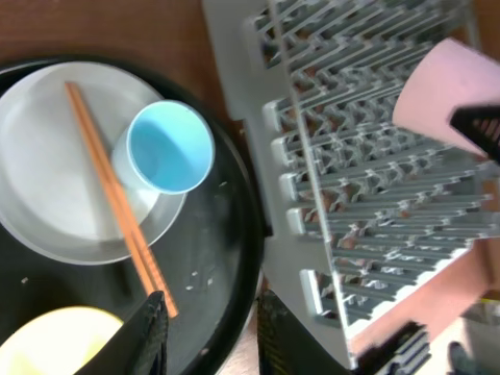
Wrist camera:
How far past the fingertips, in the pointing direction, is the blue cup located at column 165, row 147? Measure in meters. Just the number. 0.245
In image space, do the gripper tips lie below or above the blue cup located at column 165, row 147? below
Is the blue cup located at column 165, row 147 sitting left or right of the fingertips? left
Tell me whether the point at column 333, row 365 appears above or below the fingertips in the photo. below
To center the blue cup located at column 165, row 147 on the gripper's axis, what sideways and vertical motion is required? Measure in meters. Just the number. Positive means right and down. -0.049, 0.038
